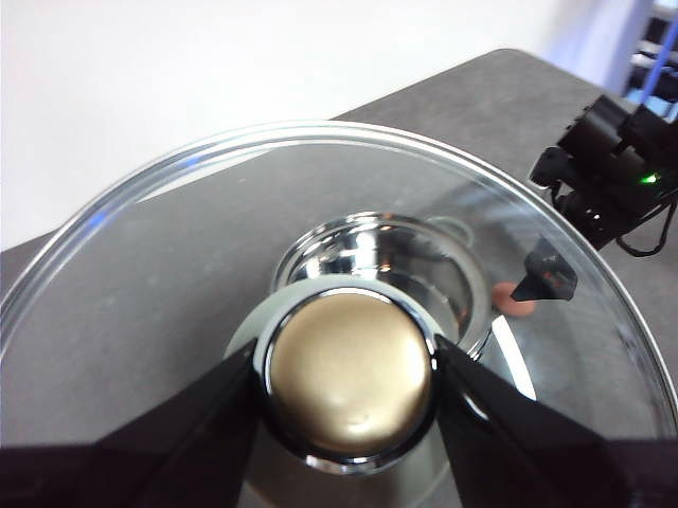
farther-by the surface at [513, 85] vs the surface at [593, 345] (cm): 45
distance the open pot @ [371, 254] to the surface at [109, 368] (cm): 36
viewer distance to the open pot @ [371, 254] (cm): 54
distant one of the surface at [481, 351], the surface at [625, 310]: surface at [481, 351]
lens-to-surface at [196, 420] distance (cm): 9
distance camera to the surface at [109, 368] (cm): 60
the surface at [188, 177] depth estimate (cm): 22
